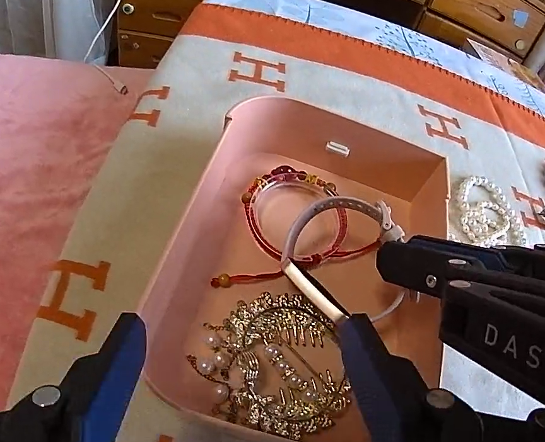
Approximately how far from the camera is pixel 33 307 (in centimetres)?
28.6

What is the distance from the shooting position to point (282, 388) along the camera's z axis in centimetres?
17.2

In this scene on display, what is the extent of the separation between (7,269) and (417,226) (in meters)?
0.34

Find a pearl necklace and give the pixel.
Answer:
(487, 212)

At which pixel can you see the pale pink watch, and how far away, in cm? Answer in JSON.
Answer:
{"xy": [308, 282], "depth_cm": 19.6}

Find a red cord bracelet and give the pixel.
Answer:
(260,212)

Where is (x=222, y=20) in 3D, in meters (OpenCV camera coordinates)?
(-0.046, -0.200, 0.348)

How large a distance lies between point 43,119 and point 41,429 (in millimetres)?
439

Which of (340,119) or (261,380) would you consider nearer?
(261,380)

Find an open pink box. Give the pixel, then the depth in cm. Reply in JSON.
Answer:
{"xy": [386, 165], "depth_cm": 23.9}

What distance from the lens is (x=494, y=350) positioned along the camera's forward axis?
0.08m

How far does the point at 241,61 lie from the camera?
12.28 inches

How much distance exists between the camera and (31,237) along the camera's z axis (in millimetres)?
320

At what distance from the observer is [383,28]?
424 mm

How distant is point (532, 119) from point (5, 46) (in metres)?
1.40

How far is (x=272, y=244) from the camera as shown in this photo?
0.708 feet

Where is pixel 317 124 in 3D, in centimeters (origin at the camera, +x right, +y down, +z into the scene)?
(2.8, -5.8, 22.8)

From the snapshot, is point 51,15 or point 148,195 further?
point 51,15

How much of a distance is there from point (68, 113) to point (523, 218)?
1.616ft

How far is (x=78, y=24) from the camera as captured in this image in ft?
3.04

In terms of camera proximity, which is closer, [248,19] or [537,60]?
[248,19]

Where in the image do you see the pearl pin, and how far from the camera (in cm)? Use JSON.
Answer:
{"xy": [219, 362], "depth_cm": 17.0}

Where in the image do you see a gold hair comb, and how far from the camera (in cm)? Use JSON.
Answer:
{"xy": [279, 364], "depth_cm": 17.8}
